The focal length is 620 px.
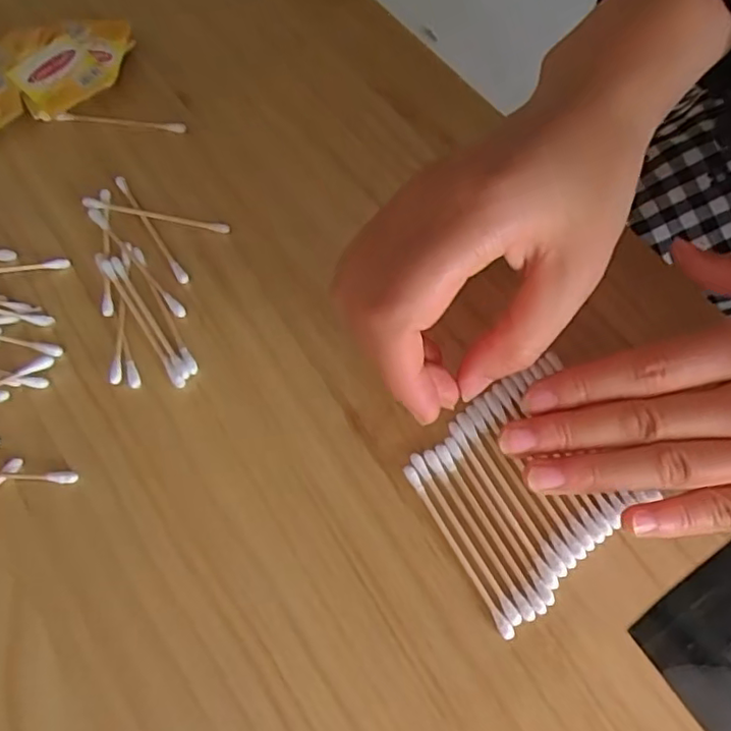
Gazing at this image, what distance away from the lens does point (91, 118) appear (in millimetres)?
326

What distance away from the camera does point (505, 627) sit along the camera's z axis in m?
0.224

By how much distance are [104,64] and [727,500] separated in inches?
13.98

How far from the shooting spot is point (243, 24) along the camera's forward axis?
366 mm

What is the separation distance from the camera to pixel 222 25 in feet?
1.209

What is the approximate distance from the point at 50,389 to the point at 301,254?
12.7 centimetres

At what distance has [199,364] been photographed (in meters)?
0.269

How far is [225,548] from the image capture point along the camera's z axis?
241 millimetres

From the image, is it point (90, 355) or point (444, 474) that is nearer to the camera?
point (444, 474)

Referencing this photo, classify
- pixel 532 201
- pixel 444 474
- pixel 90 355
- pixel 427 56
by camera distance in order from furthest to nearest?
pixel 427 56, pixel 90 355, pixel 444 474, pixel 532 201

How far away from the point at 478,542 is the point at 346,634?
0.059 m

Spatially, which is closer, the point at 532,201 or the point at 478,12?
the point at 532,201

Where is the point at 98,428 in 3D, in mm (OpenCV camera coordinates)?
(-112, 26, 261)

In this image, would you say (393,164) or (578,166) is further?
(393,164)

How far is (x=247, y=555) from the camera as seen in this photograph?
24.0cm

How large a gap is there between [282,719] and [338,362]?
13.6 cm

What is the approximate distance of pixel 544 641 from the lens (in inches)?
8.81

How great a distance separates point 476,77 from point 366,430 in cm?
134.9

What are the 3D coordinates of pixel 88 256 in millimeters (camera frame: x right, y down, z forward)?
(-131, -52, 293)

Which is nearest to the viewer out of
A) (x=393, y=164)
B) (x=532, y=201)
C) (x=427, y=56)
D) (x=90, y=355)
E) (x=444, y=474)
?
(x=532, y=201)

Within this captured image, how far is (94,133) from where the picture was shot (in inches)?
12.70

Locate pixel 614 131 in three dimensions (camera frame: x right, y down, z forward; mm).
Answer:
(83, -78, 207)

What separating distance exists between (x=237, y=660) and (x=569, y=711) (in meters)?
0.119
